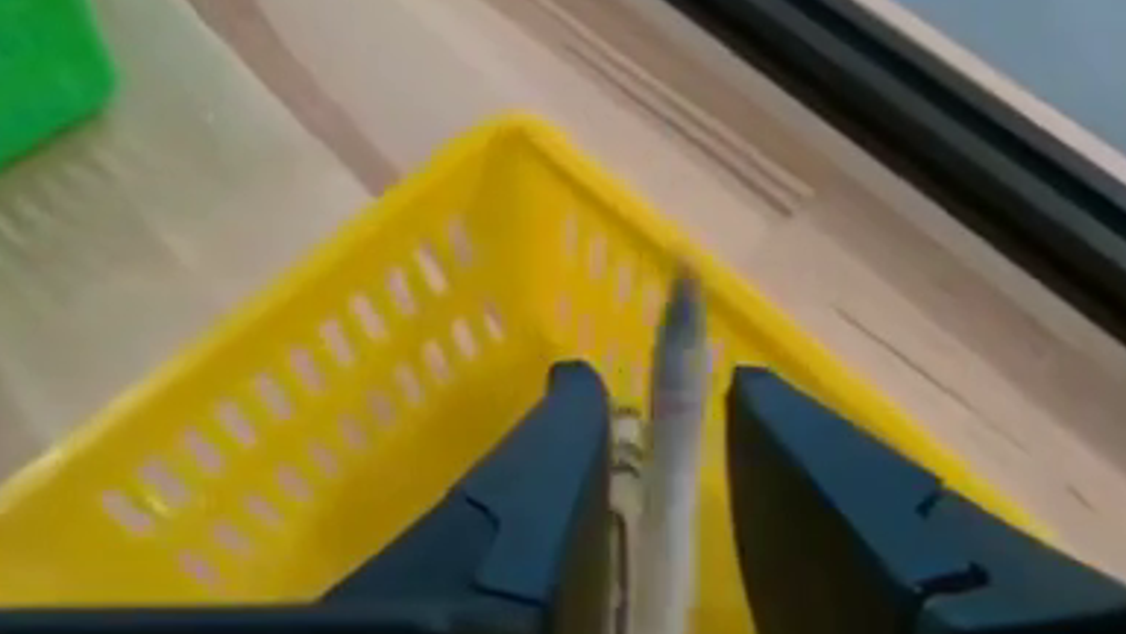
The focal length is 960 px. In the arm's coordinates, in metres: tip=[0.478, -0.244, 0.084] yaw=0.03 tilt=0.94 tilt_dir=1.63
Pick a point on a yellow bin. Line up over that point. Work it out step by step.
Yellow bin: at (370, 406)
Where the gripper would land: (665, 591)
Error right in the image ≈ -0.056 m
Error up in the image ≈ 0.030 m
Image right, in the arm's axes = (cos(yaw), sin(yaw)) = (cos(0.03), sin(0.03)) = (1.000, 0.030)
Image up, in the arm's axes = (-sin(yaw), cos(yaw)) = (-0.030, 1.000)
Move = error right * image right + error up * image up = -0.056 * (1.000, 0.030) + 0.030 * (-0.030, 1.000) = (-0.057, 0.028) m
Target = tip + move = (0.478, -0.244) + (-0.057, 0.028) = (0.421, -0.216) m
Distance to move = sqrt((-0.057)^2 + 0.028^2) = 0.064 m
Lined up already (within 0.02 m)? 0.064 >= 0.02, so no
